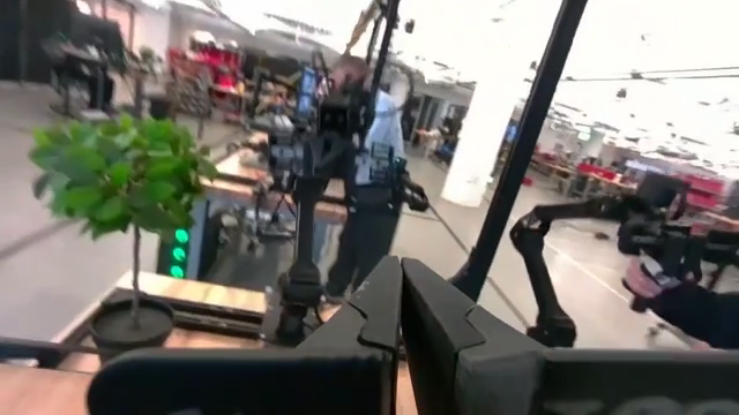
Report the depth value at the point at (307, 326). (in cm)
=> 82.1 centimeters
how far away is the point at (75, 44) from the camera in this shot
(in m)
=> 4.245 meters
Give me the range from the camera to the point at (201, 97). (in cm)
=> 471.9 centimeters
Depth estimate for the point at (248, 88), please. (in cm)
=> 472.8 centimeters
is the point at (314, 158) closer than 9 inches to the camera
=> no
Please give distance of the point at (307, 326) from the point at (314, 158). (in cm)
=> 41.9 centimeters
